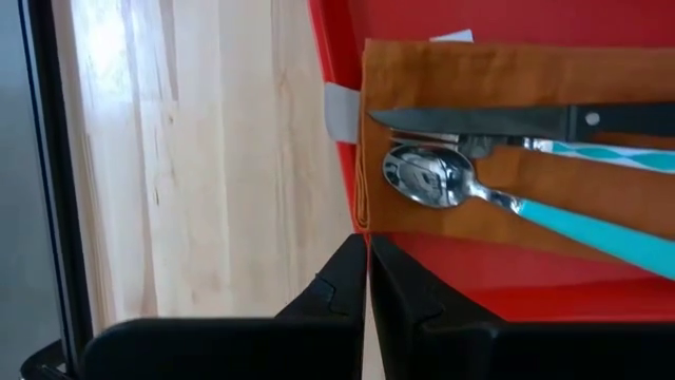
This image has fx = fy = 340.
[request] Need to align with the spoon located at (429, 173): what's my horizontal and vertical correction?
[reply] right: 4.0 cm, then up: 0.0 cm
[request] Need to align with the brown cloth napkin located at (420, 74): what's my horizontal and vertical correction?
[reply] right: 3.4 cm, then up: 5.3 cm
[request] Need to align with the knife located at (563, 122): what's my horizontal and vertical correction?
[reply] right: 9.8 cm, then up: 3.1 cm
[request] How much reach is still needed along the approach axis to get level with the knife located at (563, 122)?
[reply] 7.1 cm
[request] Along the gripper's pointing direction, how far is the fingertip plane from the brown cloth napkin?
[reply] 10.4 cm
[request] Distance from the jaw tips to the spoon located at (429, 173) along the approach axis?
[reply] 8.8 cm
